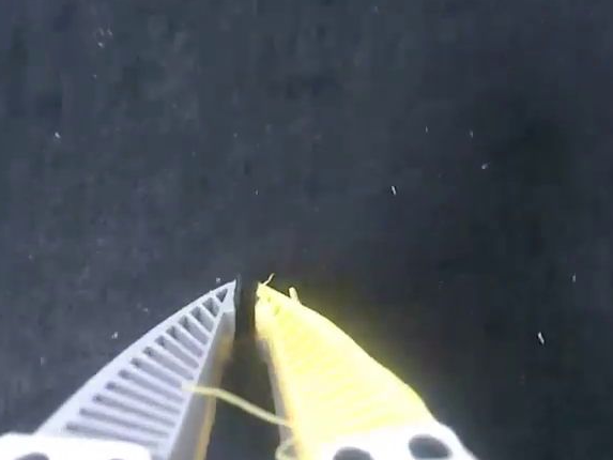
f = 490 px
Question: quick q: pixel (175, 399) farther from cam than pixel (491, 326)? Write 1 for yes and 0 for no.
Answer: 0

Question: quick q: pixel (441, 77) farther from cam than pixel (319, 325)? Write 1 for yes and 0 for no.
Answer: 1

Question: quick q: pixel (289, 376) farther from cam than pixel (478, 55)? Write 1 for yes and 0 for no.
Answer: 0

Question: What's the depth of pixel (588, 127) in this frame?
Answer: 15.2 centimetres

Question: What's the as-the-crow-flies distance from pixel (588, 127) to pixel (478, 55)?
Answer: 4.0 centimetres

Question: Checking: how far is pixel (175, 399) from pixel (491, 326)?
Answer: 9.5 centimetres

